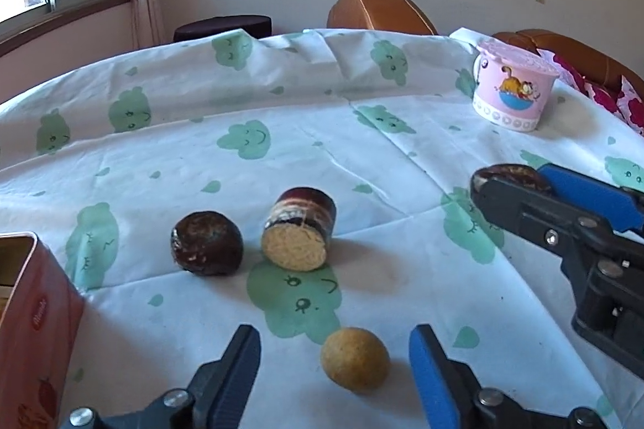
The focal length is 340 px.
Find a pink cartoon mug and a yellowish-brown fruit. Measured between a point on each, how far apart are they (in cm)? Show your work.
Pink cartoon mug: at (514, 81), depth ~ 29.2 cm
Yellowish-brown fruit: at (355, 358), depth ~ 11.8 cm
Gap across the image ~ 28.5 cm
Depth gap = 29.2 - 11.8 = 17.4 cm
Distance = sqrt(gap across the image**2 + depth gap**2) = sqrt(28.5**2 + 17.4**2) = 33.4 cm
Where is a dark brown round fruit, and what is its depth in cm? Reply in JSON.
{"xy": [207, 244], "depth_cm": 15.2}
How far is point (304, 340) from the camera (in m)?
0.145
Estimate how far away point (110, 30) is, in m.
1.326
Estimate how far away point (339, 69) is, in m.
0.325
